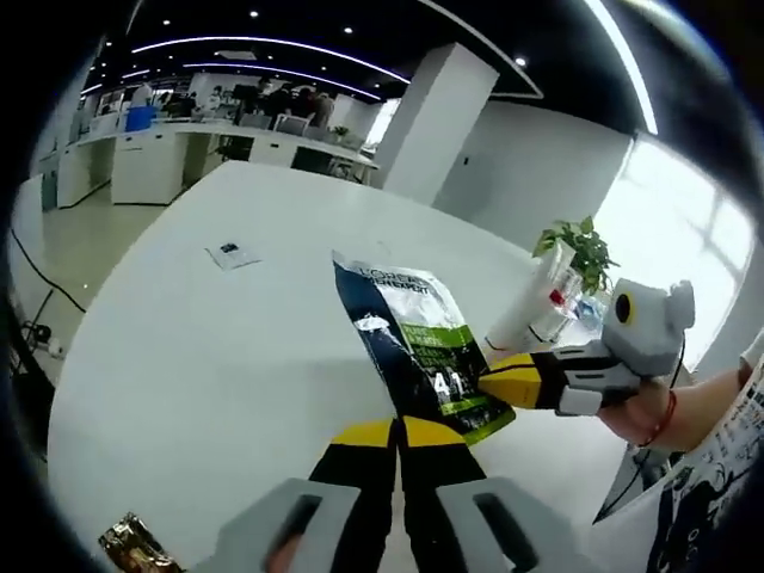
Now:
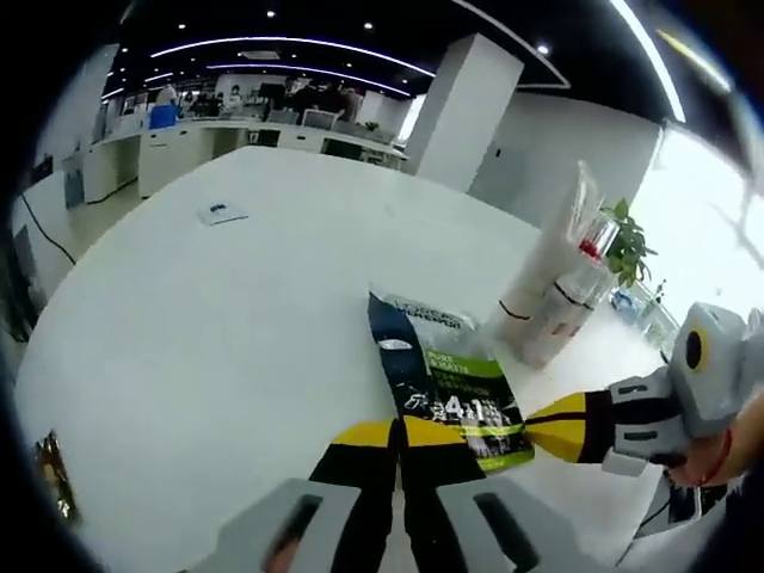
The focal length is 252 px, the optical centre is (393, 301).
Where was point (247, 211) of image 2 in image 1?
[256, 251]
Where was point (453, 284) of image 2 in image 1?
hidden
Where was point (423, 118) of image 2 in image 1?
[395, 126]
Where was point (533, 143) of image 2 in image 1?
[501, 152]
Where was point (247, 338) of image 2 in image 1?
[308, 391]
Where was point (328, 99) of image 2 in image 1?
[301, 103]
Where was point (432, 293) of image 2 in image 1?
hidden
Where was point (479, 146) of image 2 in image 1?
[448, 155]
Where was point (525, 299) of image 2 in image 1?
[506, 337]
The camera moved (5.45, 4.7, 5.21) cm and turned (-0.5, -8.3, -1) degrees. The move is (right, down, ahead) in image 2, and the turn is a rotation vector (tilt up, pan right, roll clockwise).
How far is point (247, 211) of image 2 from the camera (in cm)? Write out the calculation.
Match in image 1: (256, 251)
Lens distortion: too large to triangulate
Depth ~ 28.1 cm
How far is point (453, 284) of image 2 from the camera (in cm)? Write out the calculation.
Match in image 1: hidden, so can't triangulate
Depth ~ 29.8 cm
